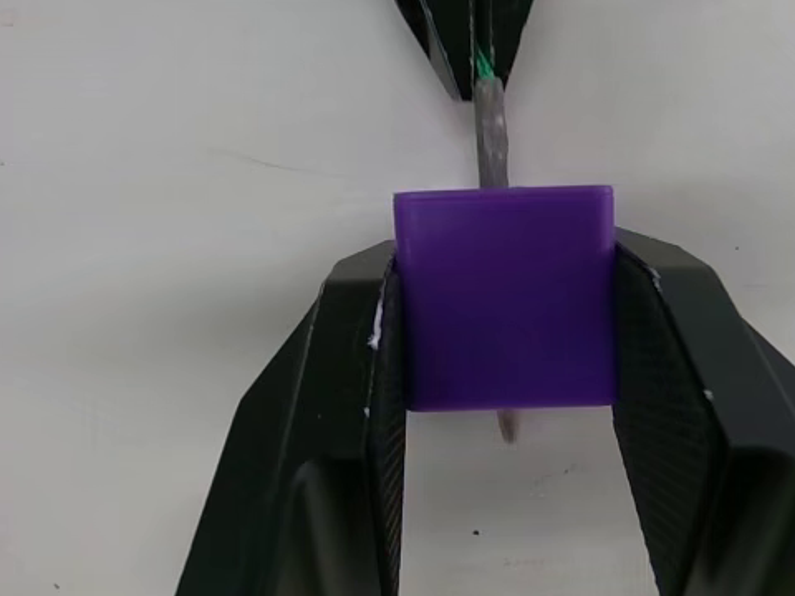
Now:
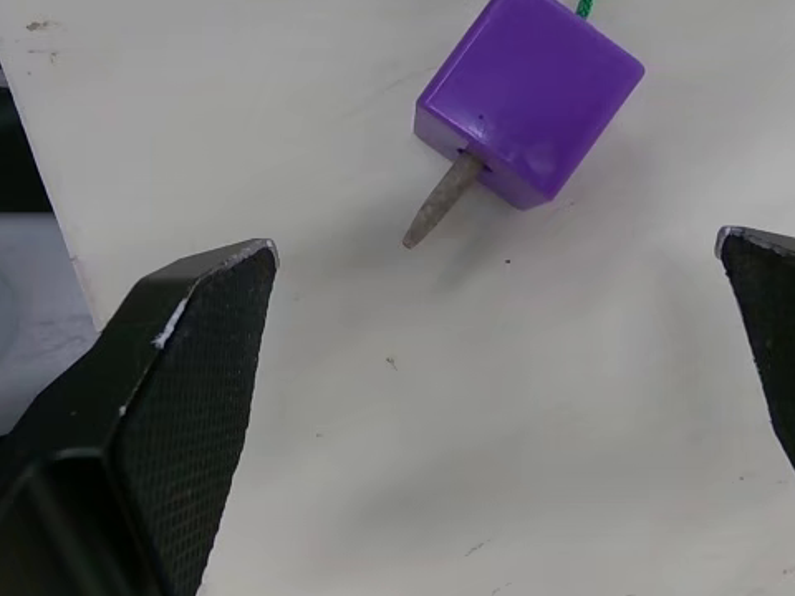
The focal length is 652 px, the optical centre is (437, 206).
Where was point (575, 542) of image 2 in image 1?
out of view
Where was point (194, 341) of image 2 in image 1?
on the gripper
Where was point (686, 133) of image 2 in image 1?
hidden
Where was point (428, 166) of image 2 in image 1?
hidden
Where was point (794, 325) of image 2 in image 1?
on the gripper
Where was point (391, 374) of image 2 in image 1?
out of view
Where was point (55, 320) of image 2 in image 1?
out of view
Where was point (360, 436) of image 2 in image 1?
out of view
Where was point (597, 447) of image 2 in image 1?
out of view
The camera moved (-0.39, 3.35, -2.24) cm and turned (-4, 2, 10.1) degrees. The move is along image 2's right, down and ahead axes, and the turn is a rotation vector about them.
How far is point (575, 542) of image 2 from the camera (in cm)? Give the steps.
Same point in image 1: out of view, so can't triangulate
Depth by eye ≈ 12.8 cm
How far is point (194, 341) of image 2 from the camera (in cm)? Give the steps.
Same point in image 1: it moves with the camera, so can't triangulate
Depth by eye ≈ 7.1 cm
